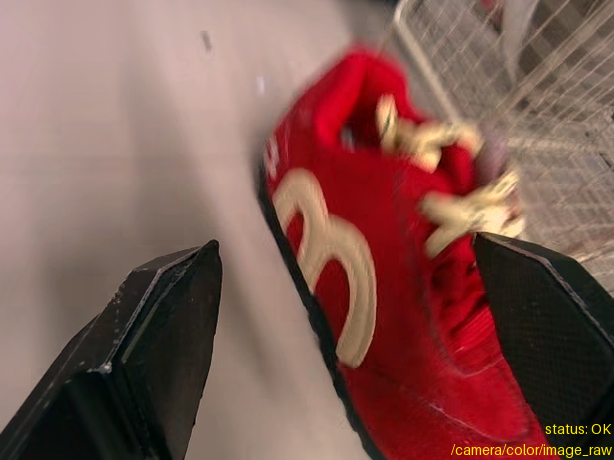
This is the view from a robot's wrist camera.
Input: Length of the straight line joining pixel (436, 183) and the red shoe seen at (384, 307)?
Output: 0.043 metres
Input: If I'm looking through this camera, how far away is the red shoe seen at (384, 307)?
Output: 0.122 metres
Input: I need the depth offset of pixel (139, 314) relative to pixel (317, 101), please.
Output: -0.090 metres
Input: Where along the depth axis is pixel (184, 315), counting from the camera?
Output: 0.072 metres
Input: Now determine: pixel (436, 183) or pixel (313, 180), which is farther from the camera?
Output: Pixel (313, 180)
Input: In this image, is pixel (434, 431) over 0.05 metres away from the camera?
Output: Yes
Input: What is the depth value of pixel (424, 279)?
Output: 0.112 metres
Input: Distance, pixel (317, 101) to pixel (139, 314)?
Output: 0.116 metres
